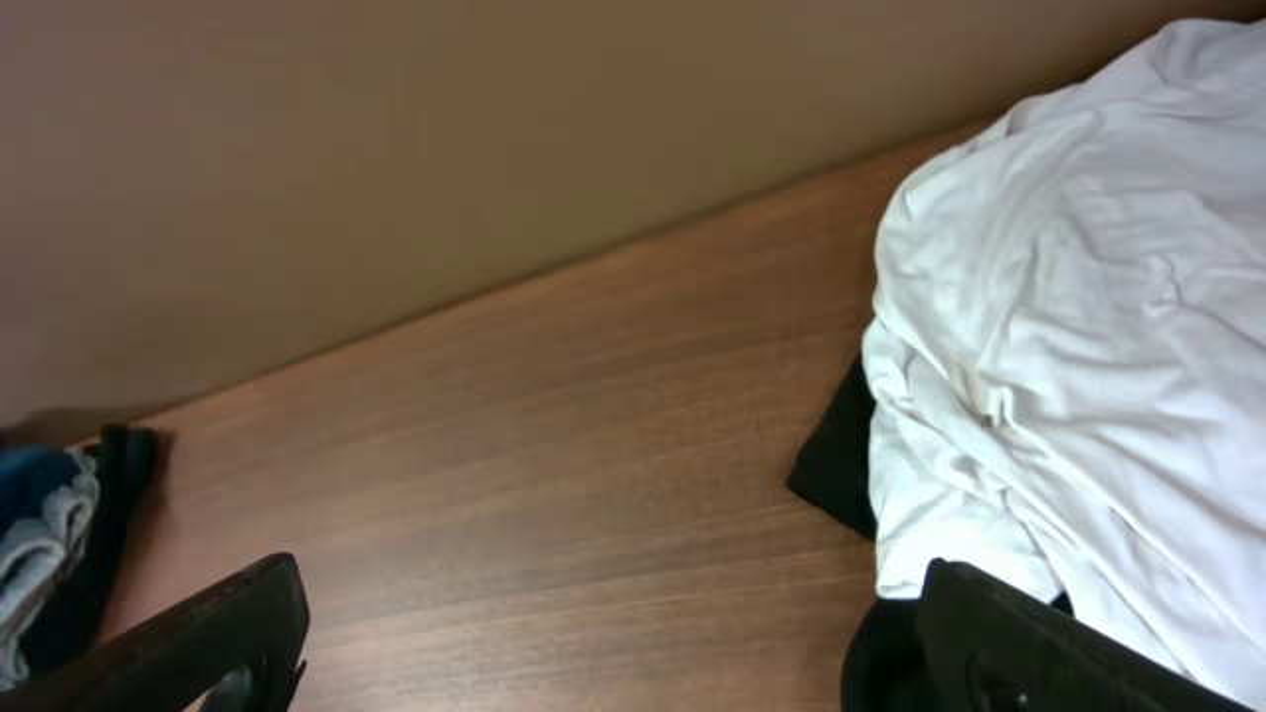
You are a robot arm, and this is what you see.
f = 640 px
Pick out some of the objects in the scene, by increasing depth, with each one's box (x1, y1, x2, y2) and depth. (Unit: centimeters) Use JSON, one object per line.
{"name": "black cloth", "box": [787, 356, 1072, 712], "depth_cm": 26.2}
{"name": "white cloth", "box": [862, 22, 1266, 708], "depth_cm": 30.6}
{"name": "black cloth", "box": [20, 425, 158, 678], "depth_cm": 50.3}

